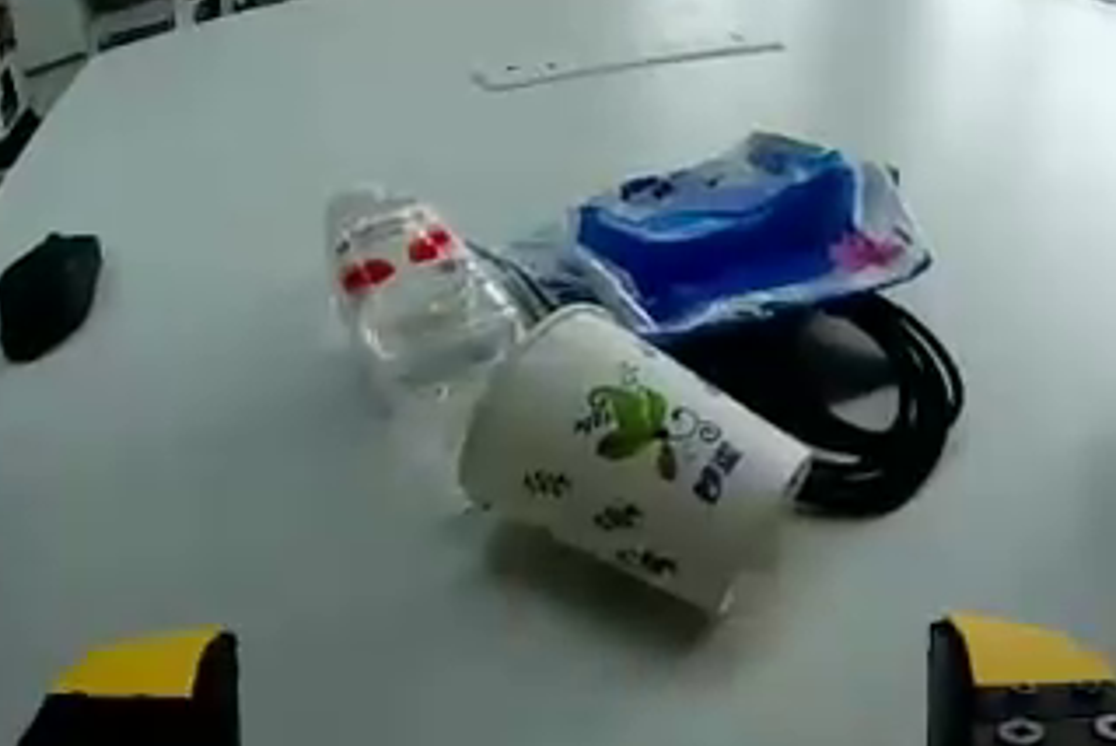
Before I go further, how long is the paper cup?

Roughly 8.5 cm.

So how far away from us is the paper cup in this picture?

Roughly 18.8 cm.

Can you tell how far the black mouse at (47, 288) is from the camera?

Roughly 31.6 cm.

